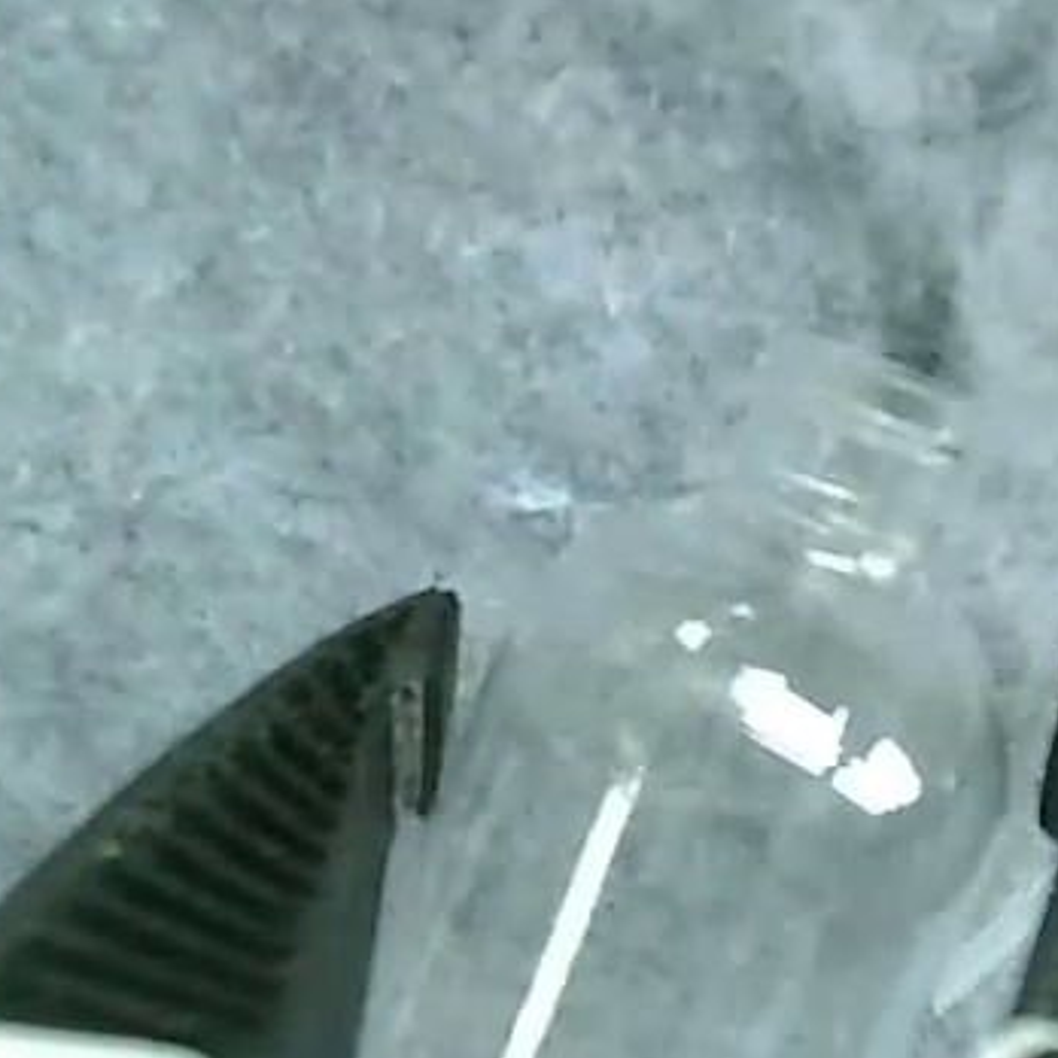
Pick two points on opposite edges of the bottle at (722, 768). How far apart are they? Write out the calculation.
True size ≈ 5.2 cm
Endpoints: (486, 681), (979, 863)
Size in the image = sqrt((979 - 486)^2 + (863 - 681)^2) = 526 px
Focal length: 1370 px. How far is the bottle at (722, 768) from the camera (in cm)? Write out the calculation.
Depth = focal length * true size / size in the image = 1370 * 5.2 / 526 = 13.5 cm
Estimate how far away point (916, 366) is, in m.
0.13
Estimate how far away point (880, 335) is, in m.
0.13
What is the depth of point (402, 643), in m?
0.11
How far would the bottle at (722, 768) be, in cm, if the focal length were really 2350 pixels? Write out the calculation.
Depth = focal length * true size / size in the image = 2350 * 5.2 / 526 = 23.2 cm
